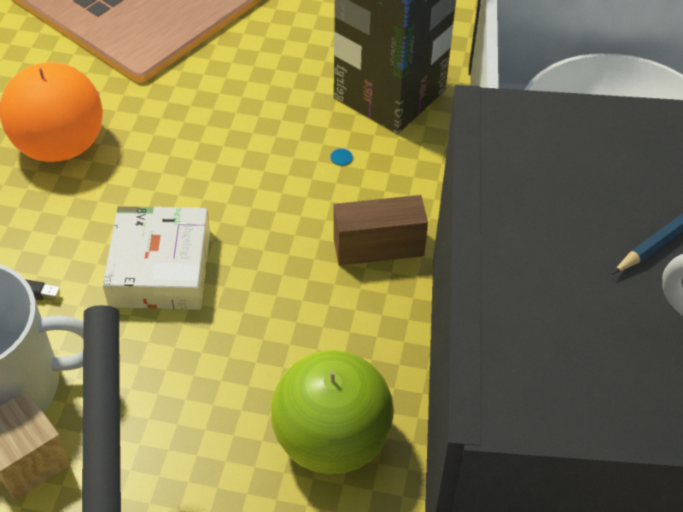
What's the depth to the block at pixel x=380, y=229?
85.4 cm
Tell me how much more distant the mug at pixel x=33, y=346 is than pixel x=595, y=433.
17.0 cm
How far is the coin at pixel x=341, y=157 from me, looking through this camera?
95.1 cm
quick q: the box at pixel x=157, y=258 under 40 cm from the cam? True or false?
false
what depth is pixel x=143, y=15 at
104.7 cm
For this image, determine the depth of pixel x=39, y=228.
90.1 cm
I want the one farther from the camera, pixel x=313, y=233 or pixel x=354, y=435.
pixel x=313, y=233
